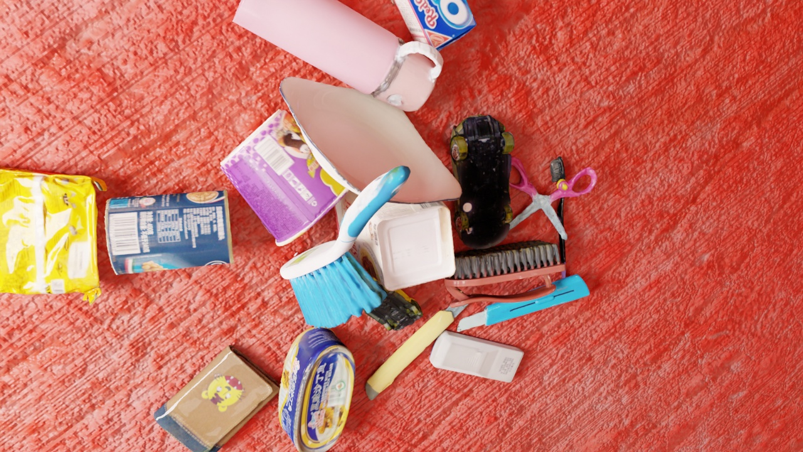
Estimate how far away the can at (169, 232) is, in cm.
56.4
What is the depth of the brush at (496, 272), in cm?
70.3
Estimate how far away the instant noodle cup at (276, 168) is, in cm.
57.0
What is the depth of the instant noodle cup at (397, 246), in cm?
61.0
